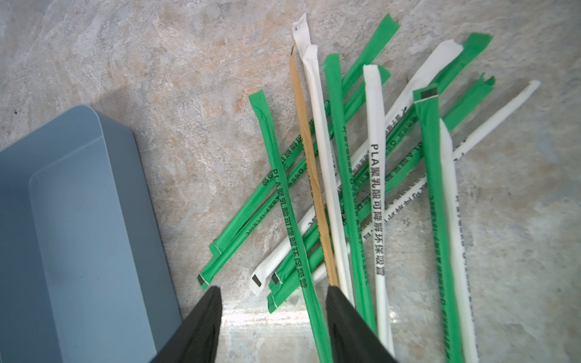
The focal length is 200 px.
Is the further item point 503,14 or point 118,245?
point 118,245

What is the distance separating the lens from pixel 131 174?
201 millimetres

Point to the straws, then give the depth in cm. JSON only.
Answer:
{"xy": [374, 189], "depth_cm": 14.9}

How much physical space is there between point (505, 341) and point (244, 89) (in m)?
0.28

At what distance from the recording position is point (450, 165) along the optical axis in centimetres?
14.2

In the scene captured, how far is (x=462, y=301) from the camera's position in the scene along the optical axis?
0.14 m

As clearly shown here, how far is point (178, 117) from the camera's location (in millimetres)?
213

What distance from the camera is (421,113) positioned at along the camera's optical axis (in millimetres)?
145

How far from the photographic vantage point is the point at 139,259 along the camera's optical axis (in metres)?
0.18

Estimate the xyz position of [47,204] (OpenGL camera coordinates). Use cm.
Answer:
(-27.9, -2.5, -24.5)

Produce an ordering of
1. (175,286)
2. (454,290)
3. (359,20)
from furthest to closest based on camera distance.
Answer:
(175,286) > (359,20) > (454,290)

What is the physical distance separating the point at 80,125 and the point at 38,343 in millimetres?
225

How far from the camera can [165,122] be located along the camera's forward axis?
21.6 cm

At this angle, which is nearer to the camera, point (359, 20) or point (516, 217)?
point (516, 217)

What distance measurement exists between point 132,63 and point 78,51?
0.09m

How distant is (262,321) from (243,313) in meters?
0.02

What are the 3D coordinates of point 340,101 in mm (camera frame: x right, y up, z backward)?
(48, 58, -159)

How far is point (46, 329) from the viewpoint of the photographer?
0.746 feet
